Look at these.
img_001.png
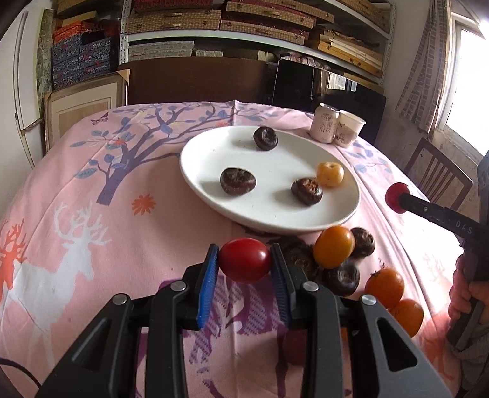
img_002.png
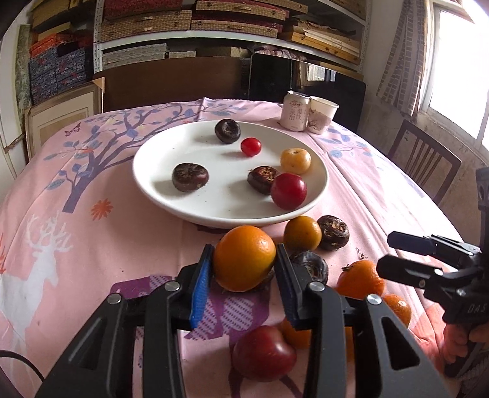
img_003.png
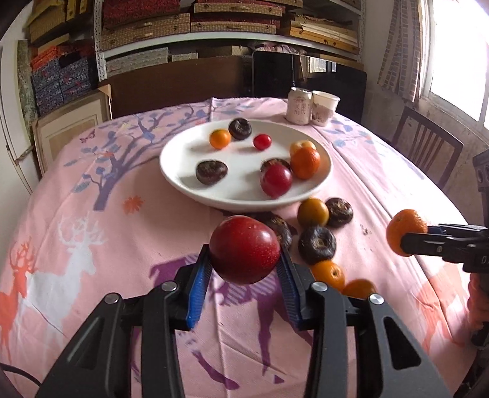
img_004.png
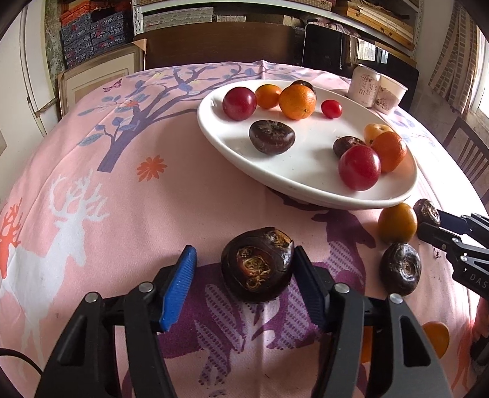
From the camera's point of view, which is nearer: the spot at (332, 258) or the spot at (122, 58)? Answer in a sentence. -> The spot at (332, 258) is in front.
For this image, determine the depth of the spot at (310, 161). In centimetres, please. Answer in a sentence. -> Its depth is about 17.8 cm.
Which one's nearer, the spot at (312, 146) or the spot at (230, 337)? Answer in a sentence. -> I'd say the spot at (230, 337).
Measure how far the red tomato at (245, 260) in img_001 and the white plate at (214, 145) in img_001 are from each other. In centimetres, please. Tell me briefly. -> Roughly 25.2 cm.
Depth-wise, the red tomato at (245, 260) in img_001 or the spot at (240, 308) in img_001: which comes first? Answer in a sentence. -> The red tomato at (245, 260) in img_001 sits closer.
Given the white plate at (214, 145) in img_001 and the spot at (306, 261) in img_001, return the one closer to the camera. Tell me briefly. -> the spot at (306, 261) in img_001
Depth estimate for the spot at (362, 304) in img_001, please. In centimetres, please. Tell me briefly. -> Depth: 5.9 cm.
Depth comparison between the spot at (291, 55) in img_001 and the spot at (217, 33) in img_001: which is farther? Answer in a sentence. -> The spot at (291, 55) in img_001, it's more distant.
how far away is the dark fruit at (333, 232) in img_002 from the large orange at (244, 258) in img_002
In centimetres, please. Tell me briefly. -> Around 12.6 cm.
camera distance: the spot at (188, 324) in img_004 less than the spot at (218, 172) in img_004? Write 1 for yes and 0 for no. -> 1
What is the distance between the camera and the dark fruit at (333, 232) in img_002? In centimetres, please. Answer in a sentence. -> The dark fruit at (333, 232) in img_002 sits about 18.4 cm away.
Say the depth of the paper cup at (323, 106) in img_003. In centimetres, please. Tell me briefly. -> Estimated at 42.8 cm.
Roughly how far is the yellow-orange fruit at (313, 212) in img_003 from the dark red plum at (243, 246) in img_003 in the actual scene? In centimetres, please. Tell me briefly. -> Roughly 12.9 cm in a straight line.
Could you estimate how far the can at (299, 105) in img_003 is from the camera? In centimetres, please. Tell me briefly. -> Roughly 43.0 cm from the viewpoint.
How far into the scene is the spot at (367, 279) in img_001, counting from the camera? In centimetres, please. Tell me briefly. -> About 17.9 cm.
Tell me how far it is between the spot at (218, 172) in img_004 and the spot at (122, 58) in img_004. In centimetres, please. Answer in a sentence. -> It comes to 111.1 cm.
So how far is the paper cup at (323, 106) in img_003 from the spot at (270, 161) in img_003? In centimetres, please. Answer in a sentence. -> The distance is about 29.5 cm.
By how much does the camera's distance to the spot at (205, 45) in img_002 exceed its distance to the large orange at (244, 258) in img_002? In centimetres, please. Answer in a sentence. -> The spot at (205, 45) in img_002 is 87.0 cm farther back.
